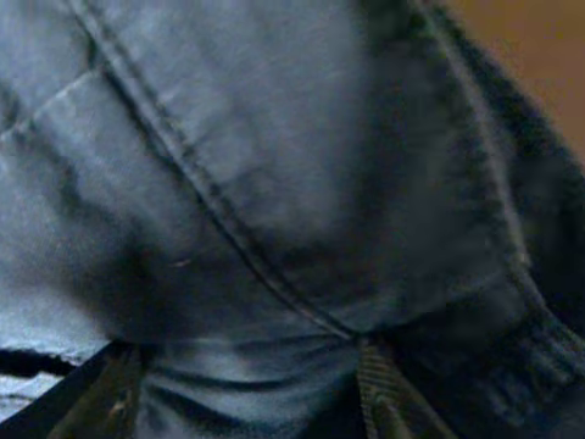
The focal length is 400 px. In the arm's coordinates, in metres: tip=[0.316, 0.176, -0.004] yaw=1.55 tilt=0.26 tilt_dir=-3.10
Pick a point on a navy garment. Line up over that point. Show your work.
Navy garment: at (239, 184)
Going straight down, the gripper lands at: (246, 358)
Gap right in the picture ≈ -0.002 m
Gap up in the picture ≈ 0.044 m
Picture right, in the arm's axes = (cos(yaw), sin(yaw)) = (cos(1.55), sin(1.55)) = (0.021, 1.000)
Picture up, in the arm's axes = (-sin(yaw), cos(yaw)) = (-1.000, 0.021)
Move = gap right * picture right + gap up * picture up = -0.002 * (0.021, 1.000) + 0.044 * (-1.000, 0.021) = (-0.044, -0.001) m
Goal = tip + move = (0.316, 0.176) + (-0.044, -0.001) = (0.272, 0.175) m
Distance to move = sqrt((-0.044)^2 + (-0.001)^2) = 0.044 m
Lined up before moving (within 0.02 m)? 0.044 >= 0.02, so no
